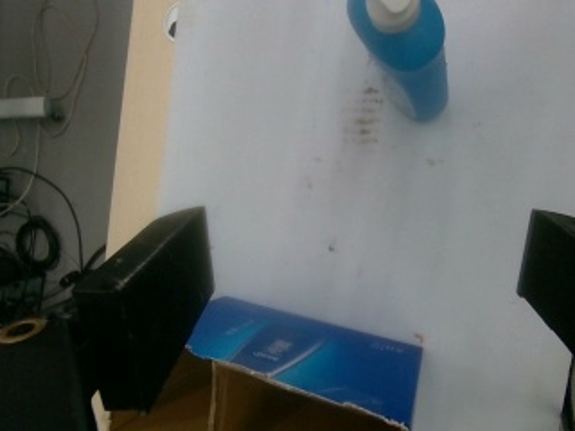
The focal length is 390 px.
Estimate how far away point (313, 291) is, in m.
0.453
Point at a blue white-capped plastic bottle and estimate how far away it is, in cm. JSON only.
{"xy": [399, 27], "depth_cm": 23.7}
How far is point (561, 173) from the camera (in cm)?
37.9
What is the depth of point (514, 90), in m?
0.389
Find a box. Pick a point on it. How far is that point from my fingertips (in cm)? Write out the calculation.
Where the fingertips would meet: pixel (360, 241), depth ~ 11.4 cm
Box: pixel (311, 376), depth ~ 30.8 cm
Ahead = object depth - fingertip depth = 30.8 - 11.4 = 19.4 cm
Right of the fingertips ~ -2.2 cm
Down from the fingertips ~ 11.9 cm
Distance = sqrt(ahead**2 + right**2 + down**2) = sqrt(19.4**2 + (-2.2)**2 + 11.9**2) = 22.9 cm
